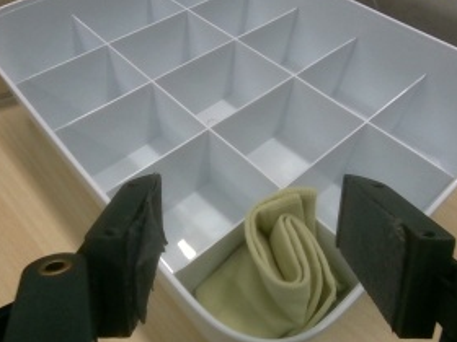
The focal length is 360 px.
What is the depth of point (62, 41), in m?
0.306
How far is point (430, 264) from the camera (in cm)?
6.9
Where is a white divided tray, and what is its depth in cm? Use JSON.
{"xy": [244, 87], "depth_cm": 29.9}
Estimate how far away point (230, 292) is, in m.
0.183
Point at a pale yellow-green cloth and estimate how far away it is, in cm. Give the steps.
Location: (268, 293)
Edges: (247, 241), (333, 300)
Apparent size = sqrt((333 - 247)^2 + (300 - 241)^2) = 104 px
Physical size ≈ 4.6 cm
Depth = focal length * physical size / apparent size = 360 * 4.6 / 104 = 15.9 cm
